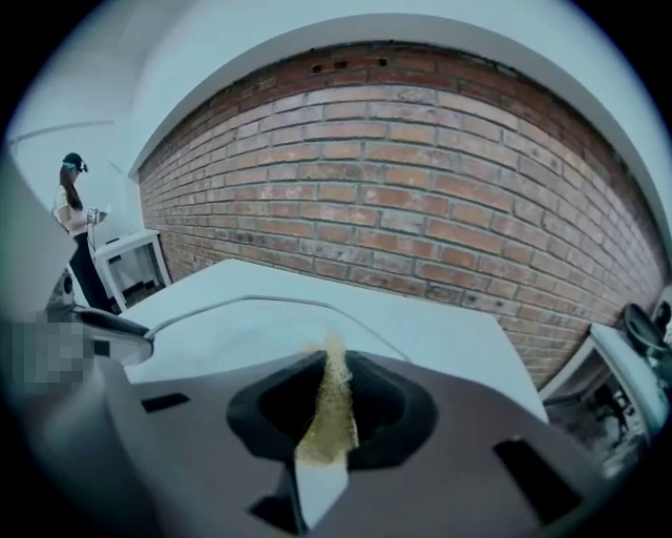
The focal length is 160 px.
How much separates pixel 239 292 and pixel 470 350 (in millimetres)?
477

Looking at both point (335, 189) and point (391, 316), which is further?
point (335, 189)

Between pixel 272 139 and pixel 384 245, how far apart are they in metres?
0.491

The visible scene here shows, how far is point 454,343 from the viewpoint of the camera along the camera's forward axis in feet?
0.761

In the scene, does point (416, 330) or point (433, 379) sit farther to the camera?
point (416, 330)

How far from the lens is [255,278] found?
1.253ft

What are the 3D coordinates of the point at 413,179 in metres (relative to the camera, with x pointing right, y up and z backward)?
(0.189, 0.232, -0.341)

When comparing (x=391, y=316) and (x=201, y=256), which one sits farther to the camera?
(x=201, y=256)

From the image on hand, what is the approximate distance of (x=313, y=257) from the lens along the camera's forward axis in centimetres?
51.5

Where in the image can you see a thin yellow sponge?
[328,421]

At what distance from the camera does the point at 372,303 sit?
329 mm

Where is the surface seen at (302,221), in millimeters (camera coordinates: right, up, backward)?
(-109, 159, -477)

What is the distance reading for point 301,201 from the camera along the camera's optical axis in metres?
0.454

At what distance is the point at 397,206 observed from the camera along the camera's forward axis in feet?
1.243

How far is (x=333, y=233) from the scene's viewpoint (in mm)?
462

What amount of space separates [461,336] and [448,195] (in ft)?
1.073

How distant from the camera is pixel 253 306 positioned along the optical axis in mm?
290

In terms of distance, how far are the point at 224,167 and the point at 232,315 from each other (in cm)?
61.4
